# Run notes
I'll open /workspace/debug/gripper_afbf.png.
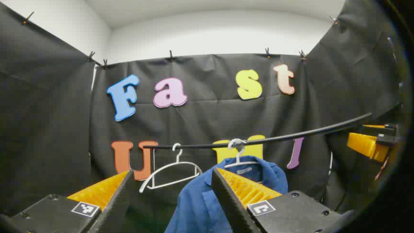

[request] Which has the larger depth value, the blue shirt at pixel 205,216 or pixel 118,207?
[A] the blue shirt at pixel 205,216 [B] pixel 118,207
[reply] [A]
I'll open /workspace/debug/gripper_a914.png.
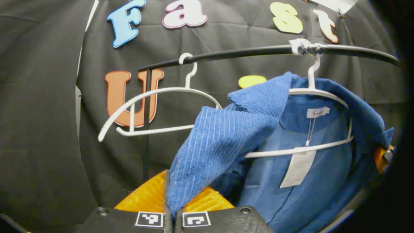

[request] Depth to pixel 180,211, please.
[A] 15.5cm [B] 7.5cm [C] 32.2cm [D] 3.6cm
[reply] [B]
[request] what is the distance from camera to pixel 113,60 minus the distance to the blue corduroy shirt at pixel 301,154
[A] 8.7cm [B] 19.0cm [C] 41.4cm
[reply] [C]
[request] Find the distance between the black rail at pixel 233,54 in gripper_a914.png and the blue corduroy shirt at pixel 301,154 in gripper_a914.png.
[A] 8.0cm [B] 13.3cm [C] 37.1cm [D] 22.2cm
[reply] [D]
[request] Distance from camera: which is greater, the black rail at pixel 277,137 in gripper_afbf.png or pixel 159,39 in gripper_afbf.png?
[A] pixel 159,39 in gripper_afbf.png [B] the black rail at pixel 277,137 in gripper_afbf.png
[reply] [A]
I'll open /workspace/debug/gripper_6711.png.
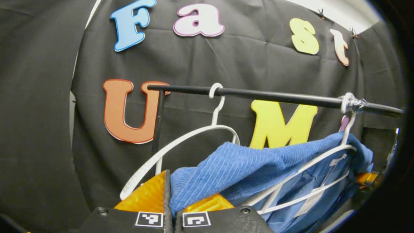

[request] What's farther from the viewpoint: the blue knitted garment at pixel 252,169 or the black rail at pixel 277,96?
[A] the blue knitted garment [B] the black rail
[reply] [B]
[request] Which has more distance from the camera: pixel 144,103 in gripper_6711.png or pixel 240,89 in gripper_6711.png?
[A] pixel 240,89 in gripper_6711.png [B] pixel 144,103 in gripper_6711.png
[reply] [B]
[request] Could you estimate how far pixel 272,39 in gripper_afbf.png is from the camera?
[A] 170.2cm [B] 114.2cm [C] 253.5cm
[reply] [A]
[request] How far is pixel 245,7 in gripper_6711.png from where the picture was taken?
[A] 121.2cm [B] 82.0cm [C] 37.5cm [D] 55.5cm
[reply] [D]
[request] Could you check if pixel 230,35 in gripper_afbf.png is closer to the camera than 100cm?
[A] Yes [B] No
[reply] [B]
